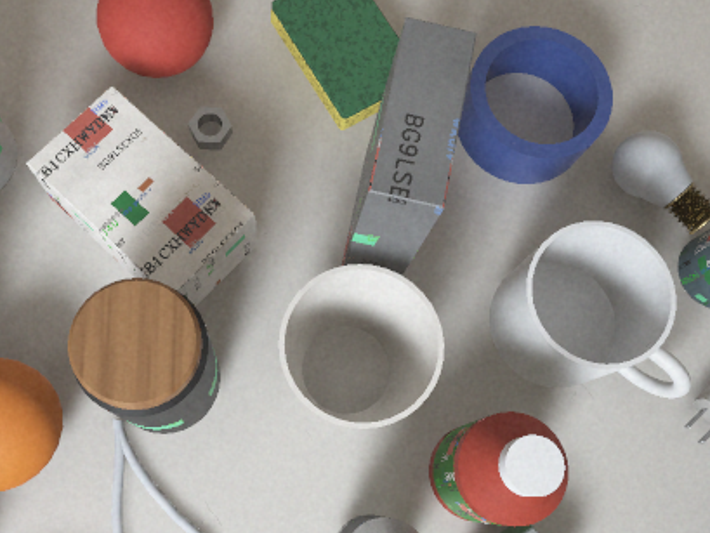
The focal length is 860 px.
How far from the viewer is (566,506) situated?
0.555 meters

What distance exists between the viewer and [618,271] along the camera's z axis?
55.9 centimetres

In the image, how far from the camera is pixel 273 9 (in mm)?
600

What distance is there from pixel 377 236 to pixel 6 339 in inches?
10.12

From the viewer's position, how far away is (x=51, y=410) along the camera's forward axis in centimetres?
49.0

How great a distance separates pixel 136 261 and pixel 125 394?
0.116 metres

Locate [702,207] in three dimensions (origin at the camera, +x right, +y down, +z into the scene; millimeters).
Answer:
(229, -39, 582)

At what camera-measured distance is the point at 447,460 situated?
49.9 centimetres

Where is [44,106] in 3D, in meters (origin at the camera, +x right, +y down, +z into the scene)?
(-0.215, -0.110, 0.589)

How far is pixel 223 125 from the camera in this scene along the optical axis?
58.4 centimetres

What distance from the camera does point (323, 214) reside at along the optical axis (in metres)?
0.589

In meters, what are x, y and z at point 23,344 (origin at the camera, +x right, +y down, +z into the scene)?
(-0.213, 0.050, 0.546)

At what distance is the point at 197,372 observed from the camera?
16.83 inches

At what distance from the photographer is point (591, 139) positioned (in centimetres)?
57.0
